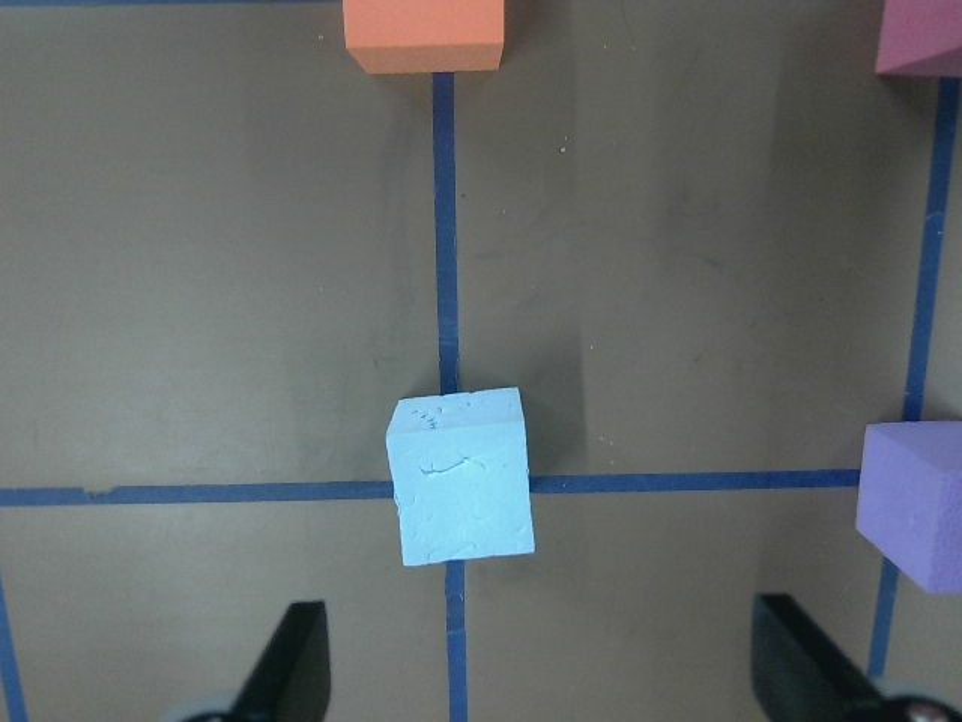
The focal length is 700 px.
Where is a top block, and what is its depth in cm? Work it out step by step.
Position in the image: (396, 36)
Endpoints: (346, 36), (502, 36)
Size in the image = 502 - 346 = 156 px
Actual size ~ 5.8 cm
Distance = focal length * actual size / size in the image = 700 * 5.8 / 156 = 26.0 cm
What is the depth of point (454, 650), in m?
0.383
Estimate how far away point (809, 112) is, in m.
0.323
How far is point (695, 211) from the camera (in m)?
0.332
